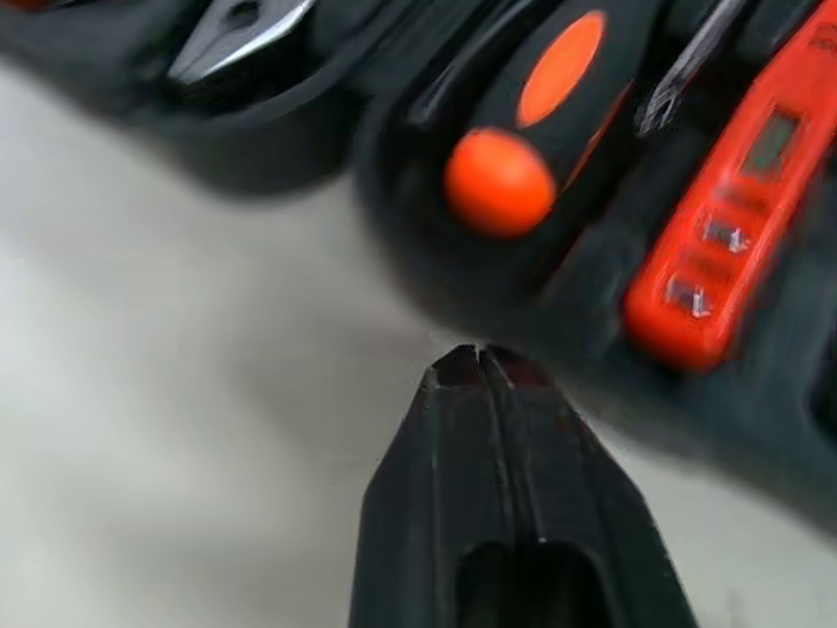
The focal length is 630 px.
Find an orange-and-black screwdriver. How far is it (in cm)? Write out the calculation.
Location: (552, 101)
Edge pixels: (516, 52), (615, 110)
Span in the image = √((615 - 516)² + (110 - 52)²) = 115 px
Physical span ≈ 2.4 cm
Depth = focal length · physical span / span in the image = 630 · 2.4 / 115 = 13.1 cm
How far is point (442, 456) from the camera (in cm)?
6.8
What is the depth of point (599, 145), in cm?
12.8
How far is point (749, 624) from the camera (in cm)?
10.6
